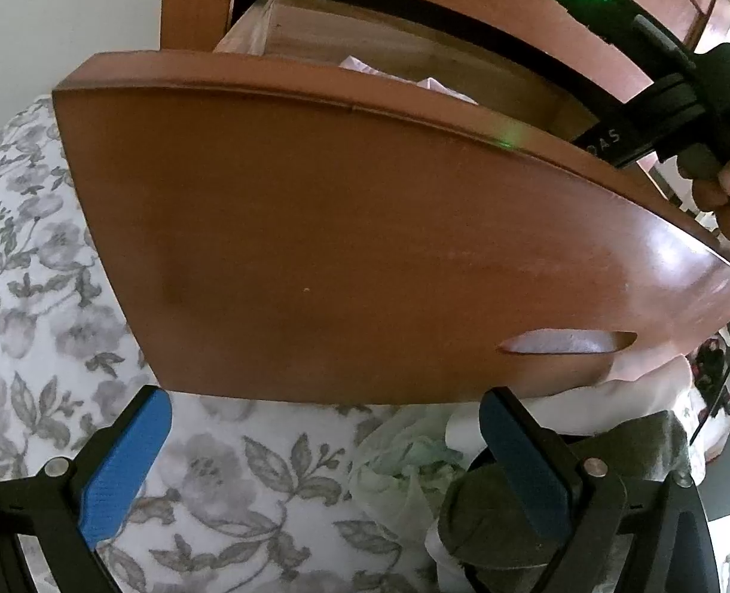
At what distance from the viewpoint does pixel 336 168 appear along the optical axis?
2.57 inches

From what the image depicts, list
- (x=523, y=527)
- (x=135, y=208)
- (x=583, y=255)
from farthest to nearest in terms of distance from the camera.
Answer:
(x=523, y=527) → (x=583, y=255) → (x=135, y=208)

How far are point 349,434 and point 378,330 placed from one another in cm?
20.4

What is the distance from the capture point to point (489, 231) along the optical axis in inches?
3.30

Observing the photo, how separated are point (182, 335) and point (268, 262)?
0.163 feet

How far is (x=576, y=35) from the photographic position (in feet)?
0.652

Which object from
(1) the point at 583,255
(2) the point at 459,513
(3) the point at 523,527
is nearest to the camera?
(1) the point at 583,255

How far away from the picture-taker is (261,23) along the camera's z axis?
20.6cm

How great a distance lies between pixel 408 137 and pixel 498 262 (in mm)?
47

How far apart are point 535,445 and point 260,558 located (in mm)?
235

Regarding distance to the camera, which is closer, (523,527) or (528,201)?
(528,201)

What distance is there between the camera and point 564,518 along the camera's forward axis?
0.202 feet

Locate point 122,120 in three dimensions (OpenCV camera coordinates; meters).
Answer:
(-0.042, -0.031, 0.048)

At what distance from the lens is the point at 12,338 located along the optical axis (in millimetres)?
221

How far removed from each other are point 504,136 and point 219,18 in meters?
0.216

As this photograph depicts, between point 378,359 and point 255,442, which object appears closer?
point 378,359

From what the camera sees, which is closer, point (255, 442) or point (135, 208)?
point (135, 208)

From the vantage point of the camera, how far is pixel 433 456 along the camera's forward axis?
10.79 inches

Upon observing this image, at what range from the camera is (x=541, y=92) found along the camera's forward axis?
1.136ft

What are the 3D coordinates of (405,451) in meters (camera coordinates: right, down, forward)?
(0.034, 0.123, 0.275)

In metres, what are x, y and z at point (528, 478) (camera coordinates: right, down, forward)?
(0.044, 0.047, 0.081)

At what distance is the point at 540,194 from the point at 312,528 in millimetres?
269

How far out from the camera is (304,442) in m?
0.276
